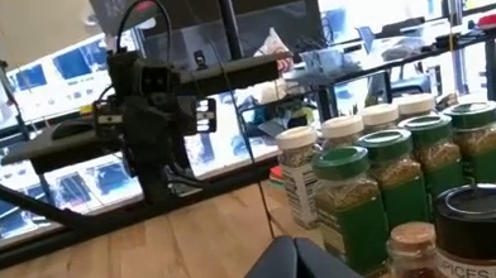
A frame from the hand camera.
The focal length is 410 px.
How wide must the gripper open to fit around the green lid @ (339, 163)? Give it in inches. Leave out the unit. 1.6
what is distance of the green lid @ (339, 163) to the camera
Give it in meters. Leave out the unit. 0.314
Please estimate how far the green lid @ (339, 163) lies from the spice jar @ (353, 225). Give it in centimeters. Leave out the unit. 5.1
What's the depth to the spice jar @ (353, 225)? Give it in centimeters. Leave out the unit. 32.2
